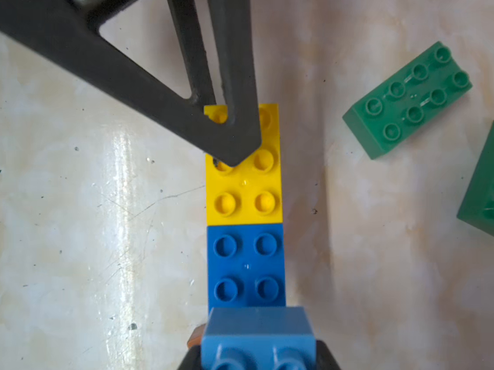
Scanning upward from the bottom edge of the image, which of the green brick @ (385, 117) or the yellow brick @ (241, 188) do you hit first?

The yellow brick.

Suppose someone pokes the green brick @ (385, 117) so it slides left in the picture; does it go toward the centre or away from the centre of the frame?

Toward the centre.

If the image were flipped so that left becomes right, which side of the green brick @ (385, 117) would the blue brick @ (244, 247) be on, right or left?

Right.

